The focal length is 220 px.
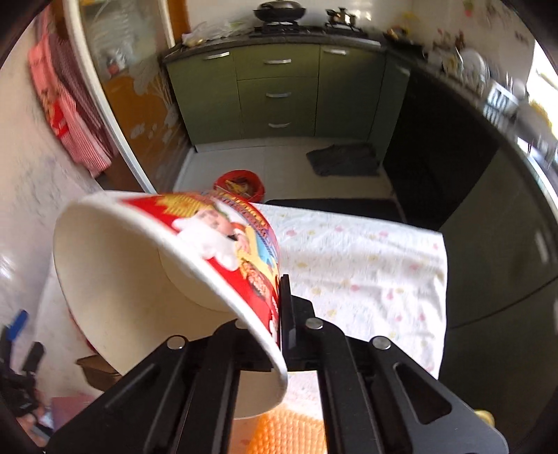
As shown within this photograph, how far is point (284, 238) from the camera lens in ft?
0.722

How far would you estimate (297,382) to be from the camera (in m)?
0.165

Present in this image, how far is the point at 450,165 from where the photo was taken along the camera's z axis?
0.572m

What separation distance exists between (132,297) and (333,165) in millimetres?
1345

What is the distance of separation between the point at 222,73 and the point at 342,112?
75.6 centimetres

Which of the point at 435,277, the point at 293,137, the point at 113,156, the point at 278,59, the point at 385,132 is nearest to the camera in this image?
the point at 435,277

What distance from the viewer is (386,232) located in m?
0.219

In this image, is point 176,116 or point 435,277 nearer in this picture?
point 435,277

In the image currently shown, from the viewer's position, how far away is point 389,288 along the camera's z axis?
20.5 cm

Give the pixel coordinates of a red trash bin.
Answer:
[241,185]

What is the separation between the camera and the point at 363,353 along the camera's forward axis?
6.5 cm

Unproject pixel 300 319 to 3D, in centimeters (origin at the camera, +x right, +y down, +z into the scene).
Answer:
(1.0, 3.8, 8.3)

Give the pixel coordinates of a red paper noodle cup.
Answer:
(167, 265)

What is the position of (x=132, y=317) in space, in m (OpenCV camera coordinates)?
(-0.095, 0.058, 0.109)

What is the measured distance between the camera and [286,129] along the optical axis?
129.1cm

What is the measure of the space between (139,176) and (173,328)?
0.961 meters

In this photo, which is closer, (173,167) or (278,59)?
(278,59)

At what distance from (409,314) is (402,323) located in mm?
14

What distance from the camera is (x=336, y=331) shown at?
2.79 inches
